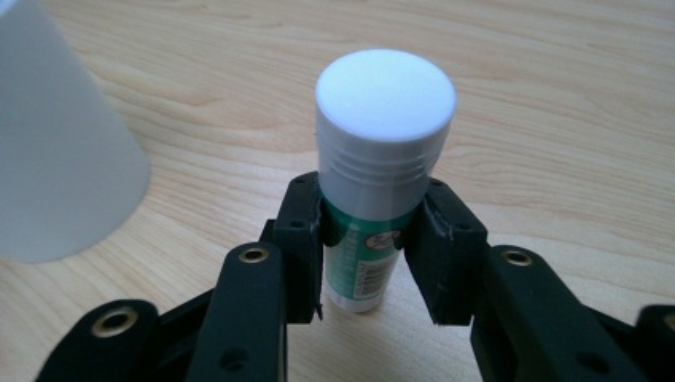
What distance is the cup near (56, 152) from the camera at (cm)? Use a full sentence.
The estimated depth of the cup near (56, 152) from the camera is 13.3 cm.
What's the 3D distance the cup near (56, 152) to the glue stick near (374, 182) (cm)? Use a full sentence.
The segment joining the cup near (56, 152) and the glue stick near (374, 182) has a length of 13.3 cm.
Point (263, 131) is how far from the camera (cm)? Tell me briefly.
Along the camera's viewing axis, point (263, 131) is 20.7 cm out.
How much further away from here is point (640, 147) than the glue stick near (374, 182) (cm)? Use a full sentence.
How much farther point (640, 147) is than the glue stick near (374, 182) from the camera: 11.5 cm.
